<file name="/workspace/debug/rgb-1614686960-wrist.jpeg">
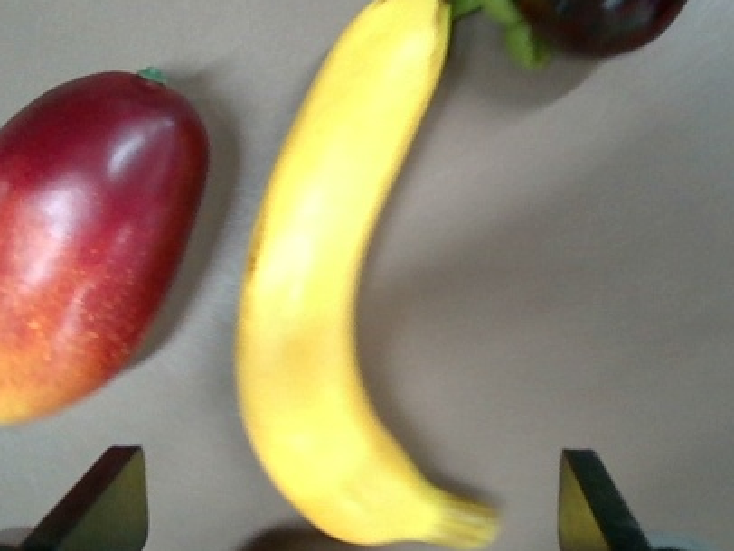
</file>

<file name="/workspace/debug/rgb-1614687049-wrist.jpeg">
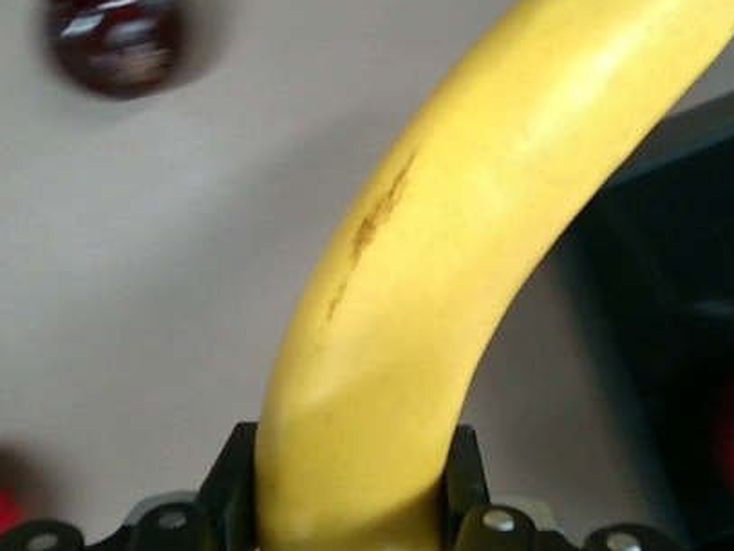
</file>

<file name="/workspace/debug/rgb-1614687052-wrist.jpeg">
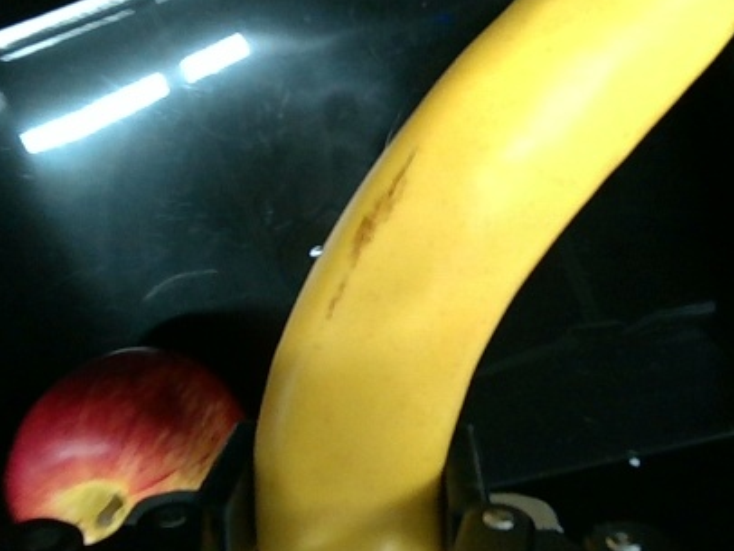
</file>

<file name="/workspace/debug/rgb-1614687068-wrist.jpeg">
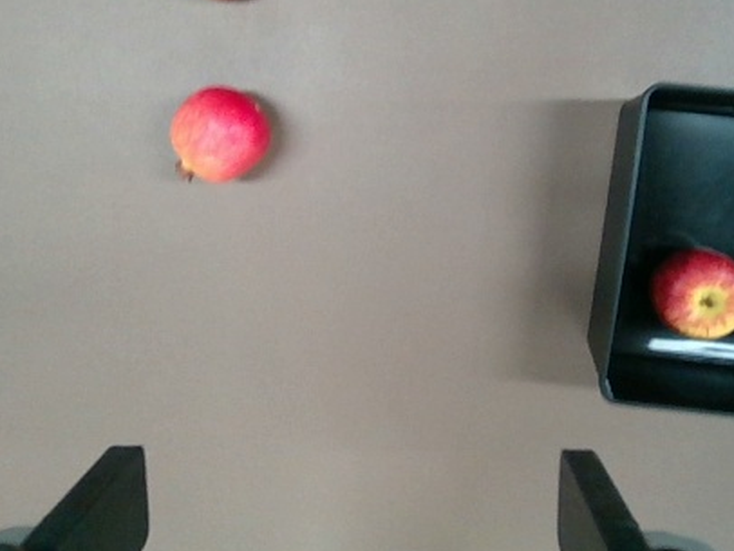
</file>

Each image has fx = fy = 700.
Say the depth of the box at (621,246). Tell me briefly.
I'd estimate 52.0 cm.
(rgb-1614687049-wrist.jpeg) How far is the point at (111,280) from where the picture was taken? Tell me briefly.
Somewhere near 34.8 cm.
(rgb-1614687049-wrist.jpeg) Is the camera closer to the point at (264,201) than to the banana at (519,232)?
no
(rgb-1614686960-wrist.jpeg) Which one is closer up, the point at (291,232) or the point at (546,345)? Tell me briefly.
Looks like the point at (291,232).
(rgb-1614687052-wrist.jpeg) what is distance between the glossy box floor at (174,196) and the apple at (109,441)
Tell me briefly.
I'd say 8.8 cm.
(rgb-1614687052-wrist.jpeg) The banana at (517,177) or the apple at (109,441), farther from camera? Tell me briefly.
The more distant is the apple.
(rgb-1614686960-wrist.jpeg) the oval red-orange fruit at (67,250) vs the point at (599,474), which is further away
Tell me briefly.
Looks like the oval red-orange fruit at (67,250).
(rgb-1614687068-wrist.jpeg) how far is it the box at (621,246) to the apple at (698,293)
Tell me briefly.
8.0 cm
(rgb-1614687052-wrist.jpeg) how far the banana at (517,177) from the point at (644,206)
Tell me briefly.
About 13.5 cm, straight-line.
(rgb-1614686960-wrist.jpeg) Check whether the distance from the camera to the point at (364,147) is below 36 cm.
yes
